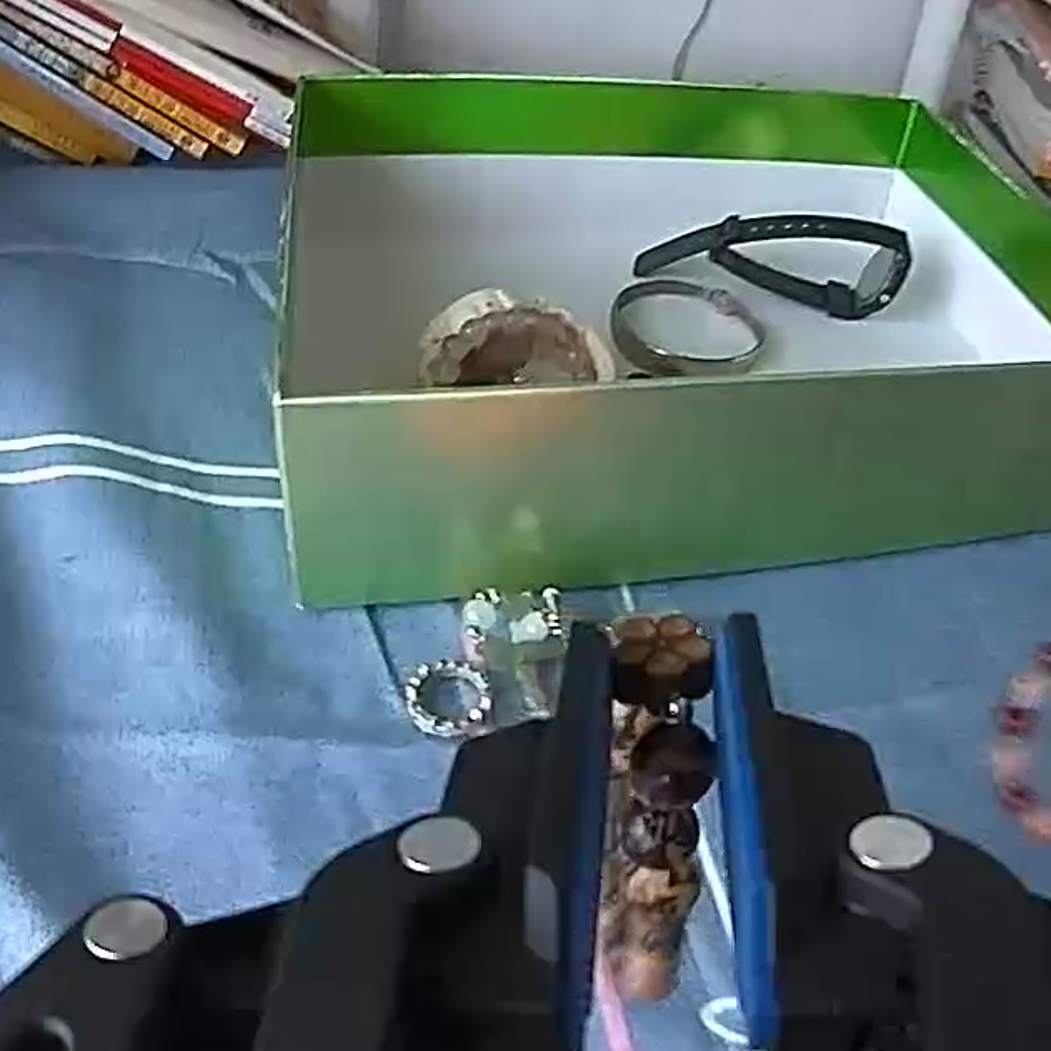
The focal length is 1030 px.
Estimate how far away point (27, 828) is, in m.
0.19
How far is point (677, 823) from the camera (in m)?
0.12
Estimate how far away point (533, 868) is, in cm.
7.8
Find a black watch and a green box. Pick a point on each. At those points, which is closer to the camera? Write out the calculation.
Black watch: at (891, 250), depth ≈ 40.2 cm
Green box: at (1003, 393), depth ≈ 27.9 cm
Compare the depths: 27.9 < 40.2
Answer: green box
